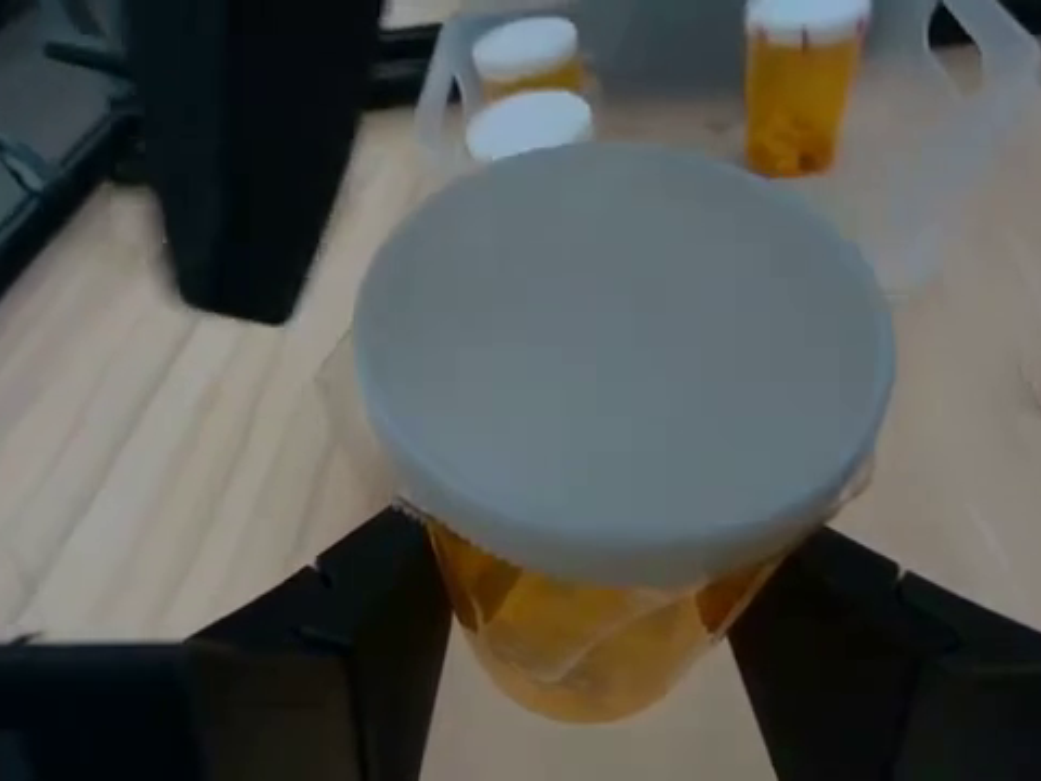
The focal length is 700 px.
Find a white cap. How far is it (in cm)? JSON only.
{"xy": [625, 328], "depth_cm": 6.3}
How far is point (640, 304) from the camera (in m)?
0.07
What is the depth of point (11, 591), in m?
0.24
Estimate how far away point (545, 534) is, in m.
0.05
